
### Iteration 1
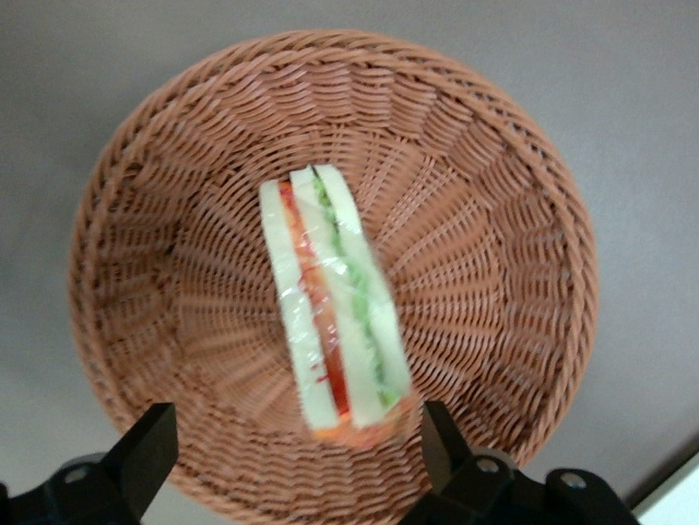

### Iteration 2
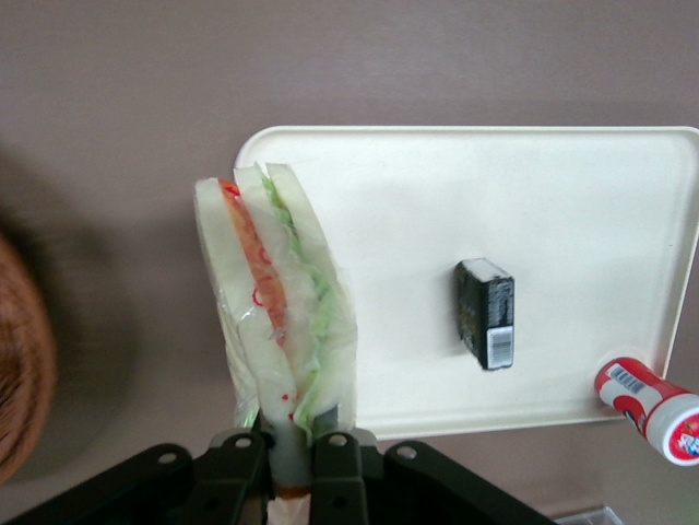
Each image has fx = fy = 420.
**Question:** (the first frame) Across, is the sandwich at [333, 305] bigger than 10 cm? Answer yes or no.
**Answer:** no

